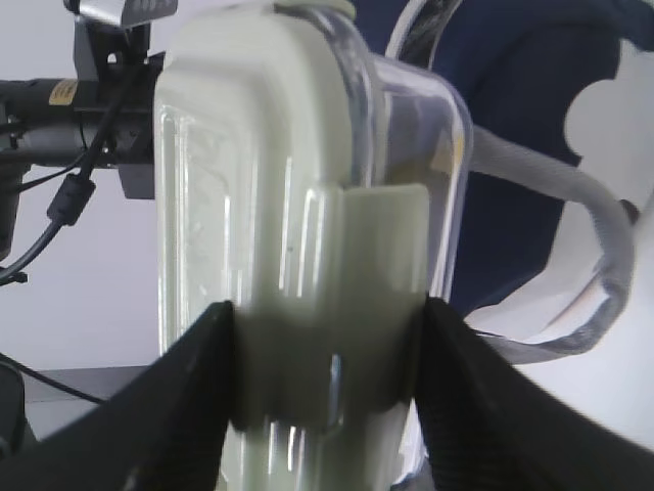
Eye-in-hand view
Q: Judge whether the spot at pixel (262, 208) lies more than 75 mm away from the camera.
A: Yep.
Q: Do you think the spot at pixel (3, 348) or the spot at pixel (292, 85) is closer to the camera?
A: spot at pixel (292, 85)
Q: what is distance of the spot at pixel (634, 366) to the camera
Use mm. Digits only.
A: 343
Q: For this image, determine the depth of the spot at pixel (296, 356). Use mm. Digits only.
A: 97
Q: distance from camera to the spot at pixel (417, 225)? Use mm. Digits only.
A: 98
